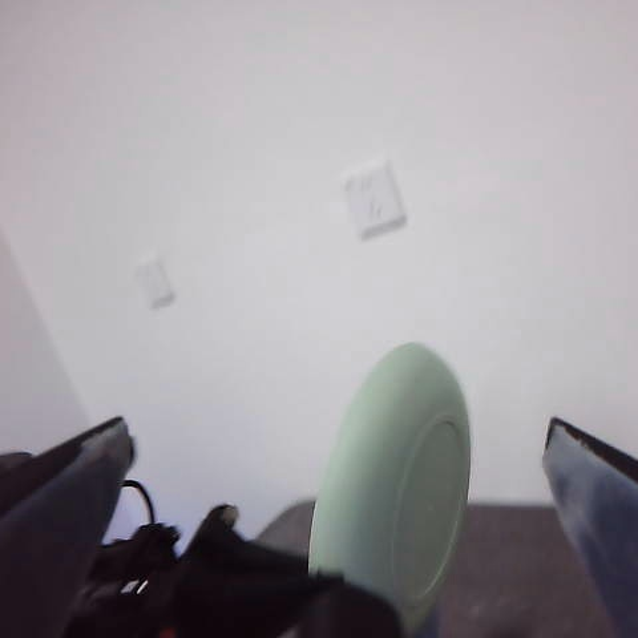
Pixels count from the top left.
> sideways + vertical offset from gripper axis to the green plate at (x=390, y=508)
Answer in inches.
Right: 1.0 in, then down: 5.2 in
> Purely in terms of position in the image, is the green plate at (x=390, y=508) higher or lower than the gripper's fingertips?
Lower
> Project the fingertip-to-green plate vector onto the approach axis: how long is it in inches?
Roughly 5.5 in
